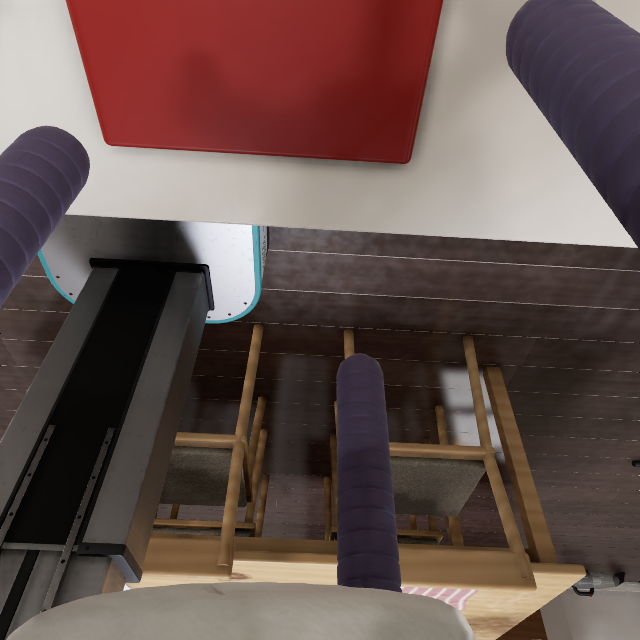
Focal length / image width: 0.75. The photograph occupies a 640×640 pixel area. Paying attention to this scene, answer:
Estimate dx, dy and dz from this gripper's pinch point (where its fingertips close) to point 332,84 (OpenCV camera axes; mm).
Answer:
(8, -83, 98)

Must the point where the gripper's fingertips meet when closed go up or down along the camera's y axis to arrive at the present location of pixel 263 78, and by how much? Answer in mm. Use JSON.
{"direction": "up", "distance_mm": 85}

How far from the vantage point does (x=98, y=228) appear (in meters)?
1.030

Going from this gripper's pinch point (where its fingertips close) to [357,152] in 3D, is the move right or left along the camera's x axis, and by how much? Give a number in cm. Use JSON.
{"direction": "right", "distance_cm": 2.2}

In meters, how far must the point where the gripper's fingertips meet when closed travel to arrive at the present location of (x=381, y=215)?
0.169

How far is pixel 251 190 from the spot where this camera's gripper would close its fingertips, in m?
0.162

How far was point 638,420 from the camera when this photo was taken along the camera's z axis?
77.60 inches

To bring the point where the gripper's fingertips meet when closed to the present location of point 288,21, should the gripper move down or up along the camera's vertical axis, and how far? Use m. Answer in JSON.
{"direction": "up", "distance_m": 0.102}

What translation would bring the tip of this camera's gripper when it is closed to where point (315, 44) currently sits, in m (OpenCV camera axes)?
(-0.001, -0.095, 0.086)

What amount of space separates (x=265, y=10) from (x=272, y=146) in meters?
0.063

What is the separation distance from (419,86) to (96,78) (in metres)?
0.156

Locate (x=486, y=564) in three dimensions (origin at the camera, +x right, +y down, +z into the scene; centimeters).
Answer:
(38.9, 57.2, 114.1)

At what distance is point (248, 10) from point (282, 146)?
0.209 ft

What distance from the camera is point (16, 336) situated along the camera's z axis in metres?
1.679

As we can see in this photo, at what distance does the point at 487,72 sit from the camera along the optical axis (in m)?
0.239

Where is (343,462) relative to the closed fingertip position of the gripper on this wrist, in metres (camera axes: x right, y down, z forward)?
(0.009, 0.074, 0.010)

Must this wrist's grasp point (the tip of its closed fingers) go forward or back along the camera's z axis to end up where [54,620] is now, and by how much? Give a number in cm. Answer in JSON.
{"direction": "back", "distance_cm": 9.5}

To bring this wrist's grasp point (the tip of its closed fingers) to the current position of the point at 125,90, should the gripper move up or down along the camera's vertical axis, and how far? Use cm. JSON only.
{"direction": "up", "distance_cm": 8.2}

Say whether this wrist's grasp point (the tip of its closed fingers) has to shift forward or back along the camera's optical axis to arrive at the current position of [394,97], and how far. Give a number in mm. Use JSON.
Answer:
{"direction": "forward", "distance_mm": 102}

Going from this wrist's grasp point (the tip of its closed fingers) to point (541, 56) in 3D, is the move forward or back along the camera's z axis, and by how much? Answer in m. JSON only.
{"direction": "back", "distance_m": 0.055}
